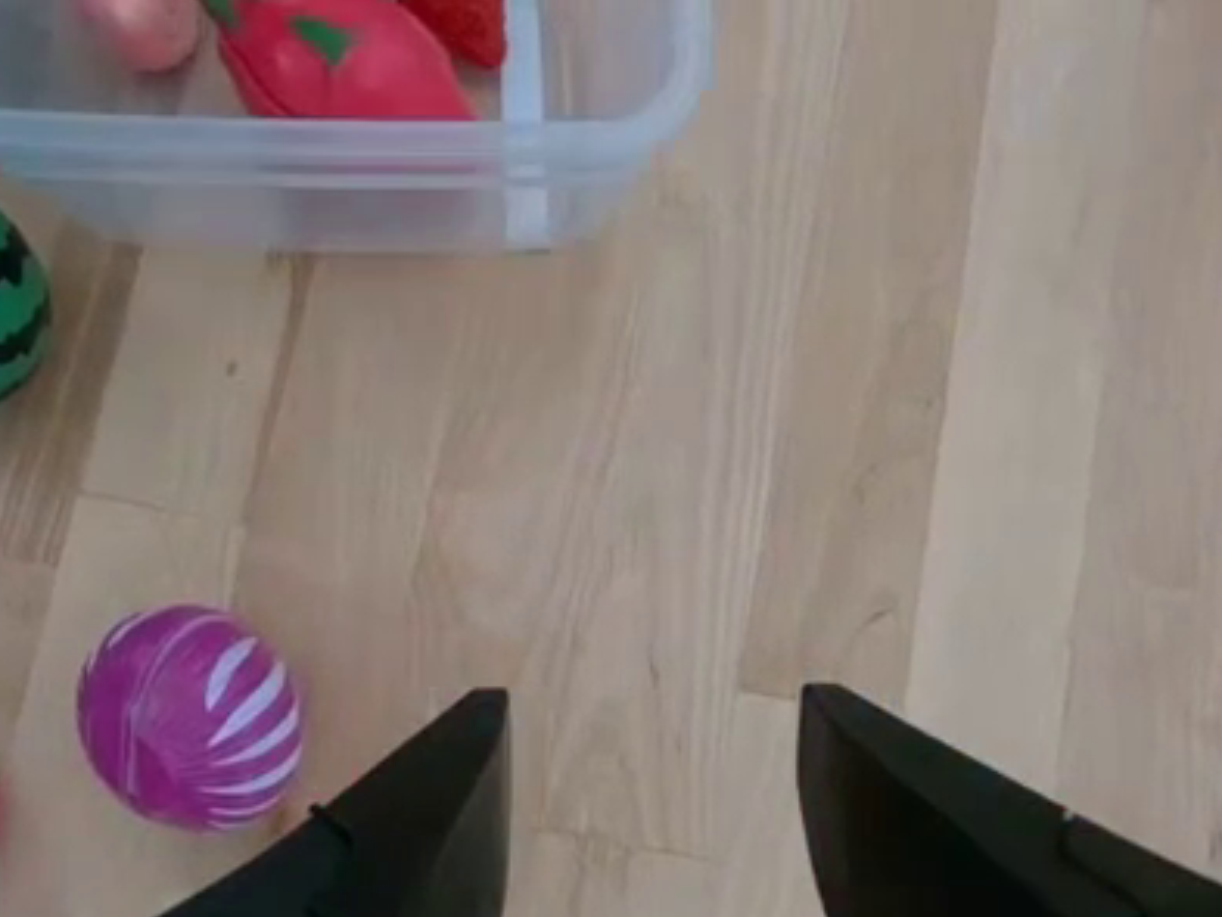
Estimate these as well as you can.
[request] If the image were flipped vertically, which would be further left, the small strawberry at [477, 41] or the purple striped toy ball at [188, 688]?
[reply] the purple striped toy ball
[request] If the purple striped toy ball at [188, 688] were nudged slightly rightward in the image, would it get farther sideways from the small strawberry at [477, 41]?
[reply] no
